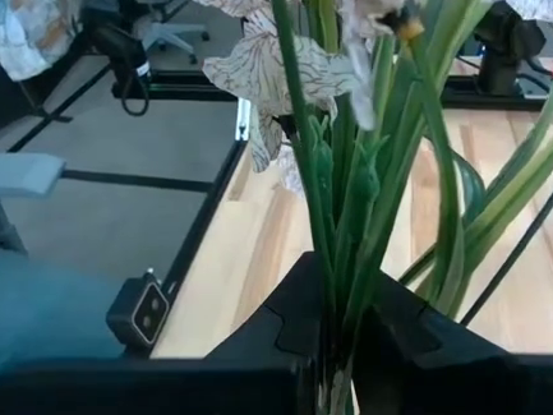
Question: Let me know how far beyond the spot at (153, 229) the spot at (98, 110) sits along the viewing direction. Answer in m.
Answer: 0.74 meters

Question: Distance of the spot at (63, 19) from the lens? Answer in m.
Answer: 2.47 meters

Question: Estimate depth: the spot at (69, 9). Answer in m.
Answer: 2.53 meters

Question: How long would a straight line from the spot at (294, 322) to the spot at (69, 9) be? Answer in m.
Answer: 3.00 meters

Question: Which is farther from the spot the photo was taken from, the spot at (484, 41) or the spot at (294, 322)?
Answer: the spot at (484, 41)

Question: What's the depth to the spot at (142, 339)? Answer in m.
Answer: 0.38 meters

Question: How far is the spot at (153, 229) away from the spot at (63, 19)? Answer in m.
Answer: 1.60 meters

